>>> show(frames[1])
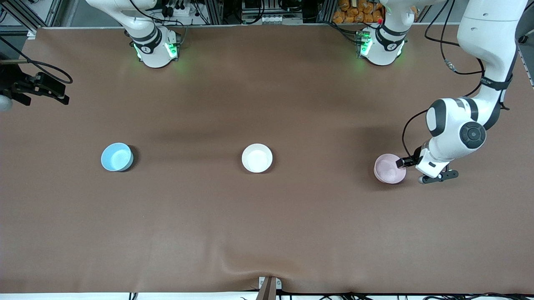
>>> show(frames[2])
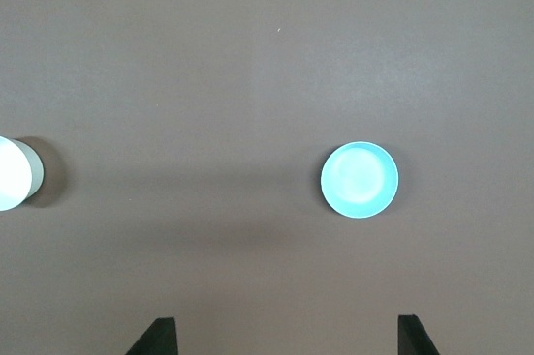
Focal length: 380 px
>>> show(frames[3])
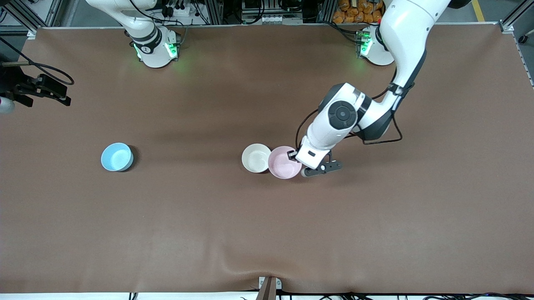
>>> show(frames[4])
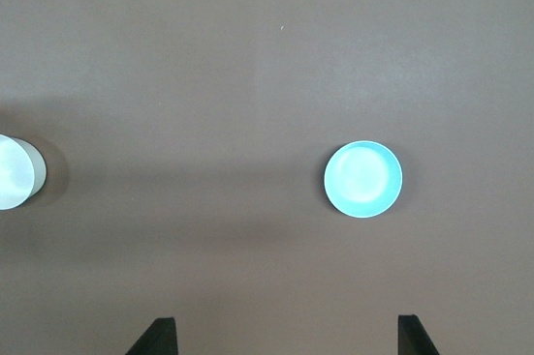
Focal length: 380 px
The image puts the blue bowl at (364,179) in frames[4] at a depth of 60.7 cm.
